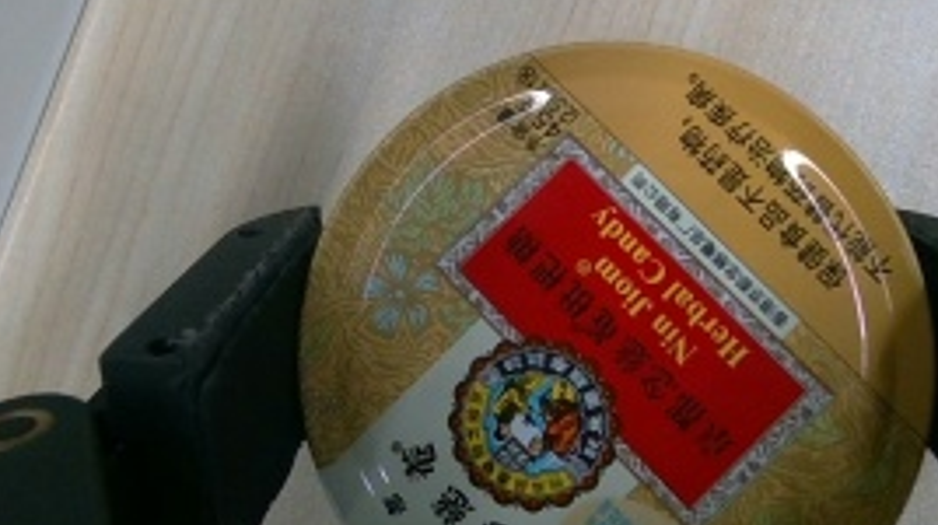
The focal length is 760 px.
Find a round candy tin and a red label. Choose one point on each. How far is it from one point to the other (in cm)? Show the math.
Round candy tin: at (617, 355), depth ≈ 8.4 cm
Red label: at (572, 267), depth ≈ 8.6 cm
Gap in the image plane ≈ 1.1 cm
Depth gap = 8.6 − 8.4 = 0.2 cm
Total distance = √(gap in the image plane² + depth gap²) = √(1.1² + 0.2²) = 1.1 cm
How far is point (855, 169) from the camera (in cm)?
7.3
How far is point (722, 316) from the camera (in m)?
0.084
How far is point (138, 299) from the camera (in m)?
0.113
